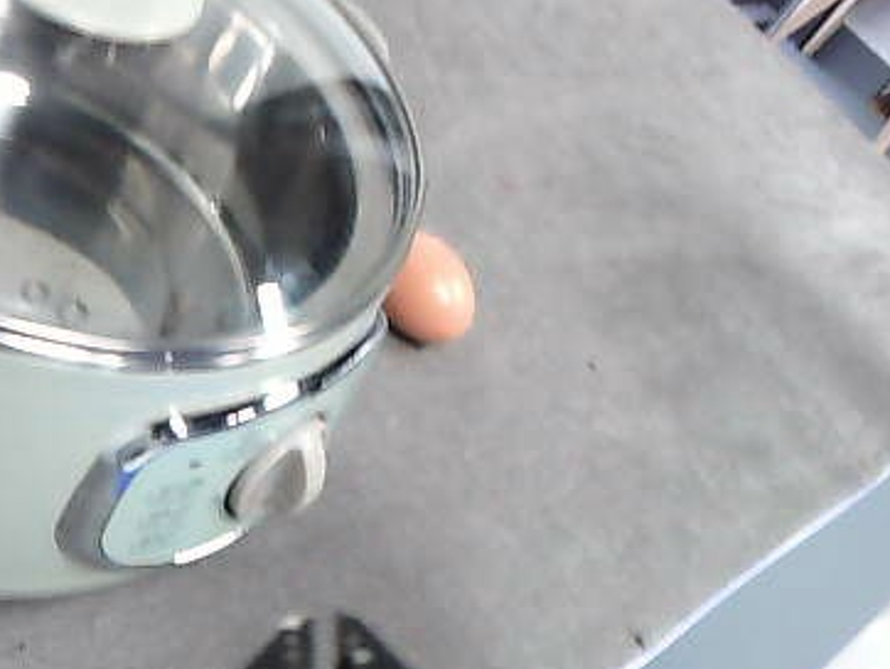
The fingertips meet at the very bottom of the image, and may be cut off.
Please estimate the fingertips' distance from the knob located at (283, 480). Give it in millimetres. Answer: 202
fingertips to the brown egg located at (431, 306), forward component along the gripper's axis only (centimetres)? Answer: 39.8
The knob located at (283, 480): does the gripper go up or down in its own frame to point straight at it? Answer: down
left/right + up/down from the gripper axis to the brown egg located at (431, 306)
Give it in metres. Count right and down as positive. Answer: (0.050, 0.057)
